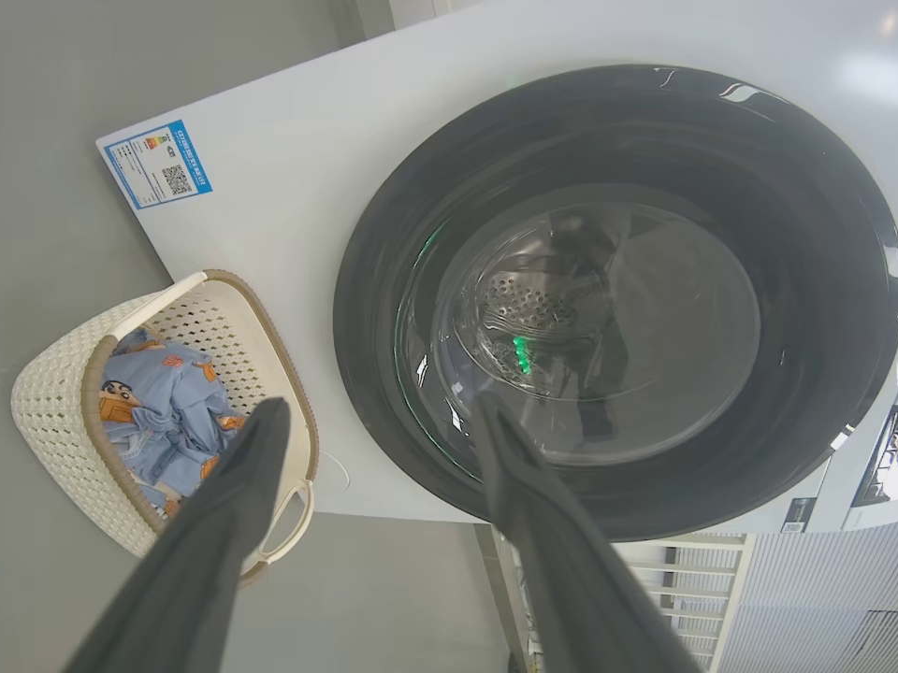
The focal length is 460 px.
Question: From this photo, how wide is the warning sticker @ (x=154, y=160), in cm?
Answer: 6.4

